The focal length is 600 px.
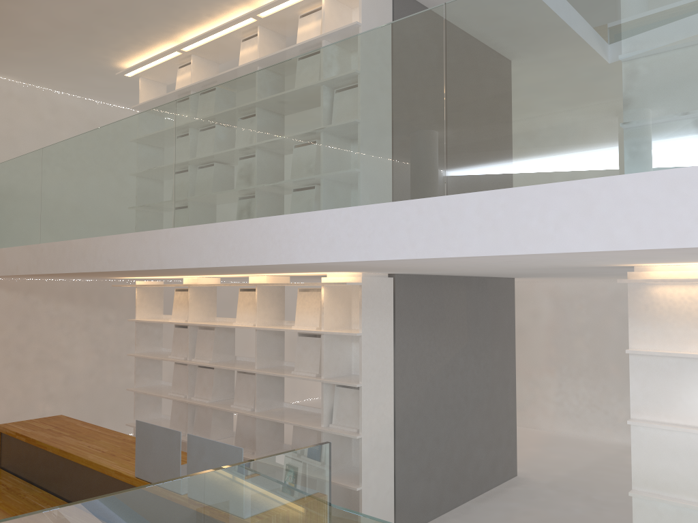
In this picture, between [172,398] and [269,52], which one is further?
[172,398]

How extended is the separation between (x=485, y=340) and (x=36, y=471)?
3656 mm

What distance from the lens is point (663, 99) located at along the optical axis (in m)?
1.81

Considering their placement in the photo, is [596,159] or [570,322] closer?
[596,159]

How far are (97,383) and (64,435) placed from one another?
2.40 m

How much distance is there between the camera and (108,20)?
487 centimetres

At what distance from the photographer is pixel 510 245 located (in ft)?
6.53

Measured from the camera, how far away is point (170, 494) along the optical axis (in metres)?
2.11

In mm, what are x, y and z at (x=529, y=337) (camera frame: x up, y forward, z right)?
(-948, 7537, 2248)

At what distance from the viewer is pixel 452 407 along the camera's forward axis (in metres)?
4.75

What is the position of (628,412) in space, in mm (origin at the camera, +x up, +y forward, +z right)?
(-1686, 6751, 3117)

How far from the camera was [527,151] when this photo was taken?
2.08 meters

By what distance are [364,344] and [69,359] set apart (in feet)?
13.7

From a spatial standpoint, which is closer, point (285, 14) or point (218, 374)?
point (285, 14)

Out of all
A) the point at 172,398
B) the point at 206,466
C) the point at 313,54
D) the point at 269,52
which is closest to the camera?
the point at 313,54

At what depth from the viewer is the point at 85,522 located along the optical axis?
1.91m

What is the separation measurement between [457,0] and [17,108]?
18.4ft

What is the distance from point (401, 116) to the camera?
244 cm

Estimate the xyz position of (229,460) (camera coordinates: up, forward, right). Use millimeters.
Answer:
(-979, 2977, -589)

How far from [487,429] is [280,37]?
372 centimetres

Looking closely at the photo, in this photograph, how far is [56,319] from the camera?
21.5ft

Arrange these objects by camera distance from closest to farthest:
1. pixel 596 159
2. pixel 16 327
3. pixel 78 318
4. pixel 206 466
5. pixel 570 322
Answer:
pixel 596 159 < pixel 206 466 < pixel 16 327 < pixel 78 318 < pixel 570 322

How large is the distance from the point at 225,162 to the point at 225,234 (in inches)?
17.3
